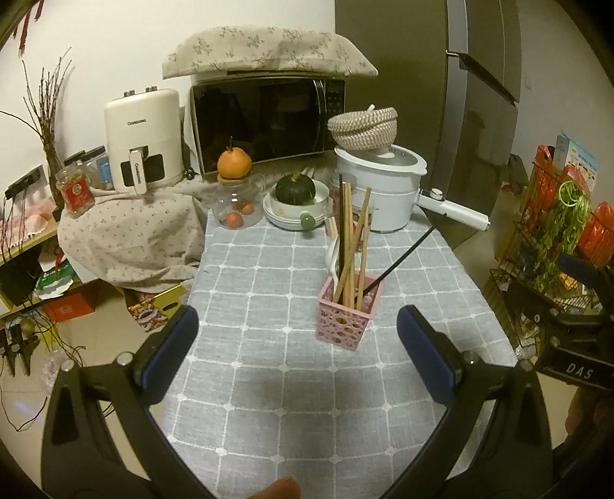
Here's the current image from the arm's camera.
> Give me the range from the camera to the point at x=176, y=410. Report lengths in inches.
about 9 inches
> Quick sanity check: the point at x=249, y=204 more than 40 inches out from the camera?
no
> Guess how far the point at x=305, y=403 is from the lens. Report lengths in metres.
about 0.26 metres
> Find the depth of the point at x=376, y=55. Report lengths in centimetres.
about 61 centimetres
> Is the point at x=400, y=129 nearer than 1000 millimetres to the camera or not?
yes
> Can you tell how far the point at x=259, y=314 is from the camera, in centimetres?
about 38 centimetres
